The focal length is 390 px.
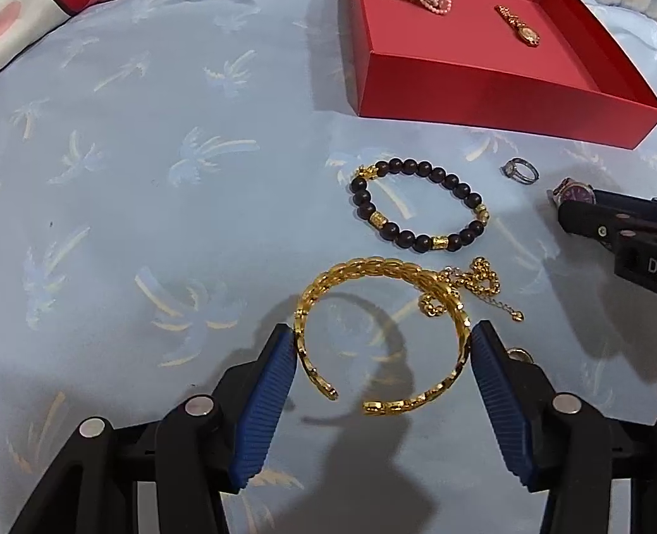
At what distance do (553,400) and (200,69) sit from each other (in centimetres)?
27.8

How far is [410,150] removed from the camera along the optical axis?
213 mm

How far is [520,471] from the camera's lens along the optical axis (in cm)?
6.4

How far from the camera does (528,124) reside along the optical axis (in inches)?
8.84

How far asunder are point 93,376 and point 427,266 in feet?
0.51

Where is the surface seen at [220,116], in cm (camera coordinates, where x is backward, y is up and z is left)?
(-21.7, 8.9, 6.8)

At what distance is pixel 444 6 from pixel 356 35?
4.64 inches

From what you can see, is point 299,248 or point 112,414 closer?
point 112,414

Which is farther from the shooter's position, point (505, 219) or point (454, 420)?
point (505, 219)

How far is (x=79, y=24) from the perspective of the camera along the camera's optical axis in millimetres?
282

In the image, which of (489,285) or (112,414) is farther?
(489,285)

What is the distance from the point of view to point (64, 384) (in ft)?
0.43

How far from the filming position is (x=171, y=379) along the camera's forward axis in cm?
14.1

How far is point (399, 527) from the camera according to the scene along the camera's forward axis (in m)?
0.12

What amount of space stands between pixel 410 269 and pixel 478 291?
0.05m

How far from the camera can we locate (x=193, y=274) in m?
0.16

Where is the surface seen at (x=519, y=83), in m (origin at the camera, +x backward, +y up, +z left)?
(-0.192, 0.109, -0.112)
